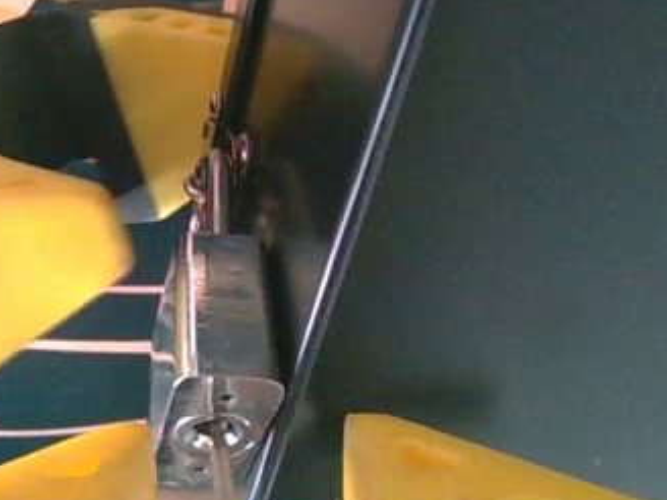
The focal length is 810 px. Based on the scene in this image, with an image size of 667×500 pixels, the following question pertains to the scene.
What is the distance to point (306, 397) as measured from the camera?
0.342ft

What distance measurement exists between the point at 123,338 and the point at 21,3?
32.3 cm

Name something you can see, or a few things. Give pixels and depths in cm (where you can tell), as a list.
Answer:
- key (224,476)
- padlock (214,342): 10.8 cm

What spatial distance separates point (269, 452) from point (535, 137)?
2.05 inches

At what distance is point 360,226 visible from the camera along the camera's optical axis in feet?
0.31

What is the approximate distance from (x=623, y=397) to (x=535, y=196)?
3.1 centimetres

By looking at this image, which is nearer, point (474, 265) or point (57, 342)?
point (474, 265)

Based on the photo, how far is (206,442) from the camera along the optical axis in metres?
0.11

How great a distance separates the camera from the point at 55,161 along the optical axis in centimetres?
21.4

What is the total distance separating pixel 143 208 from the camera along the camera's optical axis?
0.719 feet

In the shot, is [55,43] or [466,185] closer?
[466,185]

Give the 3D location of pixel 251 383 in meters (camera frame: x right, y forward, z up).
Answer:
(-0.011, 0.103, -0.017)

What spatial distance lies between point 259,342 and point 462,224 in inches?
1.29

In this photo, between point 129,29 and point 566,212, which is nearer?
point 566,212

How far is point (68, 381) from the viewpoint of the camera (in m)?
0.74

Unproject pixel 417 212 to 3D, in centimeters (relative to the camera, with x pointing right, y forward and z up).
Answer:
(0.9, 9.4, 0.4)

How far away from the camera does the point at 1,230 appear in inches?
4.45

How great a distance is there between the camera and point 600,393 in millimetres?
108
